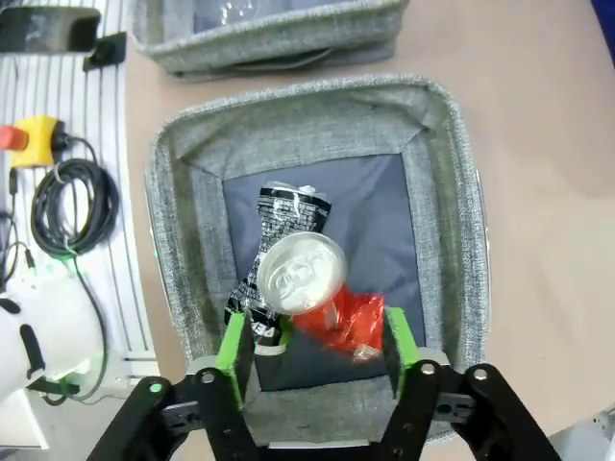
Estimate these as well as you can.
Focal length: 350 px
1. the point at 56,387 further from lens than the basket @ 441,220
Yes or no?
yes
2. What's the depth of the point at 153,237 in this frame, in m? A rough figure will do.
roughly 0.23 meters
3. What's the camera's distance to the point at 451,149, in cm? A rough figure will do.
roughly 24 centimeters
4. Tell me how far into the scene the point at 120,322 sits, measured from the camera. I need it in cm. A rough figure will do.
roughly 45 centimeters
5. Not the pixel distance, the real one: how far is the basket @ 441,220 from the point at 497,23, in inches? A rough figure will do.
roughly 9 inches
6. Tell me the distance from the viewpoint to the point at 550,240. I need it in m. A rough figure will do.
roughly 0.30 meters
